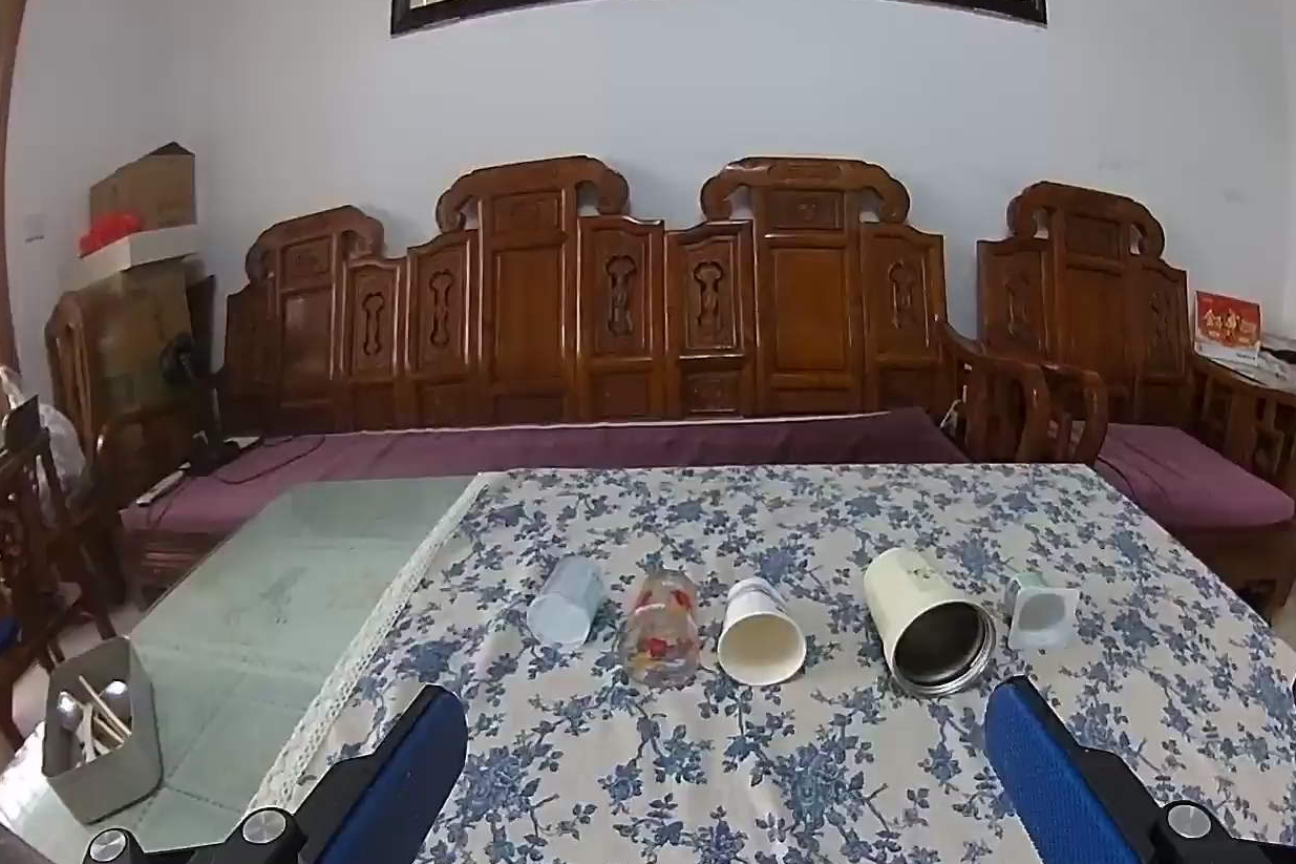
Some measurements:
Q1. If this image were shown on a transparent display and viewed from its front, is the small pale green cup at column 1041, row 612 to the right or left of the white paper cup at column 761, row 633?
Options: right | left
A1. right

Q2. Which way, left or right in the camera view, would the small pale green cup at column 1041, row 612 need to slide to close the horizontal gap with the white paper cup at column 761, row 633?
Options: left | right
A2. left

